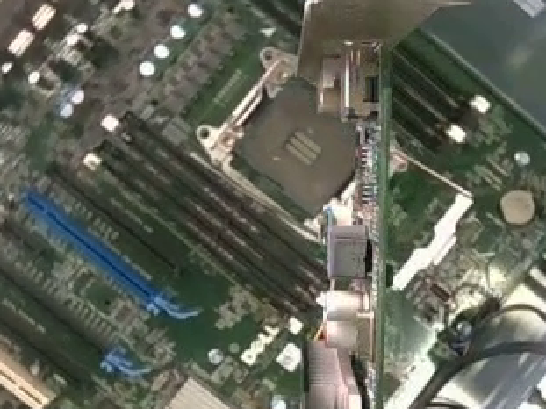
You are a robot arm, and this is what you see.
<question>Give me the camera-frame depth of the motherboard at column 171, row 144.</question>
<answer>The camera is 38.4 centimetres from the motherboard at column 171, row 144.</answer>
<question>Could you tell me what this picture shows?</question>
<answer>A green circuit board with a square socket, rows of dark slots and a blue slot is seen from above, with another board standing edge-on in front of it.</answer>
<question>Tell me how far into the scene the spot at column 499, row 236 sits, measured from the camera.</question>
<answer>Its depth is about 38.4 centimetres.</answer>
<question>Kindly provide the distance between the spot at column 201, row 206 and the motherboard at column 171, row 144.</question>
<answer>It's about 3.7 centimetres.</answer>
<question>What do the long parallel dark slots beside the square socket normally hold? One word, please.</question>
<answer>Memory</answer>
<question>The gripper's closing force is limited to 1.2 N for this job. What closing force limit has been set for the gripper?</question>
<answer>The gripper's closing force is limited to 1.2 N.</answer>
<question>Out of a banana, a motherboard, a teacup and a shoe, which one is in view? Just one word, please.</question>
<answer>Motherboard</answer>
